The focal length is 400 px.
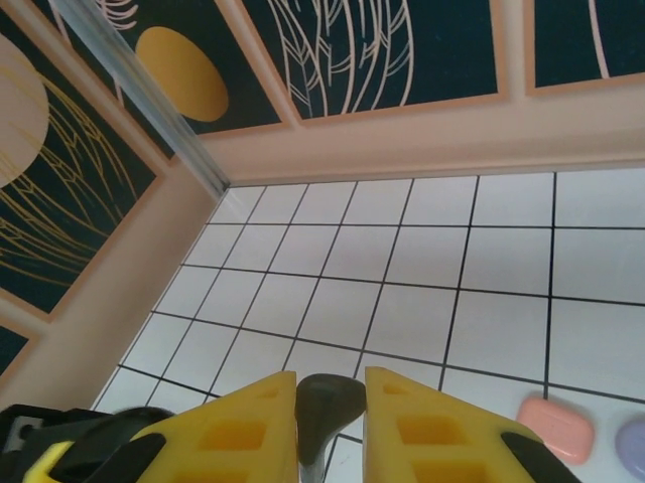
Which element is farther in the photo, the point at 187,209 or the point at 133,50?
the point at 187,209

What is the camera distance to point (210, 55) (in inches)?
24.88

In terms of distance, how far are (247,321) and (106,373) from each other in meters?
0.270

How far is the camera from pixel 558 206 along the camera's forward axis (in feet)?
1.661

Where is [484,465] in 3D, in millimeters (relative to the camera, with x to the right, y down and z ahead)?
(23, 32, 57)

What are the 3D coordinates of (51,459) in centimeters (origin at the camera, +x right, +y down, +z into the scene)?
(-9.2, 7.3, 13.4)

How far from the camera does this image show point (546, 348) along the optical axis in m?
0.410

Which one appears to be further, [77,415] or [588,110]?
[588,110]

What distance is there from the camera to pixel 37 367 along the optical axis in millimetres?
602

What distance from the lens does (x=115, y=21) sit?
0.643 metres

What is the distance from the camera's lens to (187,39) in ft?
2.042

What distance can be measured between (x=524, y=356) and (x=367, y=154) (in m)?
0.408

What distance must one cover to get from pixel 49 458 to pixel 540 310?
450 mm

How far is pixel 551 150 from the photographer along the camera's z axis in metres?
0.551

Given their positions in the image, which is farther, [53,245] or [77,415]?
[53,245]

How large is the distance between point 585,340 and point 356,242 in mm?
316

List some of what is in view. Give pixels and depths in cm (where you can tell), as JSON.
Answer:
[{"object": "lavender case", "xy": [633, 448]}, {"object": "small dark earbud", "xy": [329, 401], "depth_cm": 9.0}]

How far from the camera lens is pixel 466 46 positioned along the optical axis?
485 mm
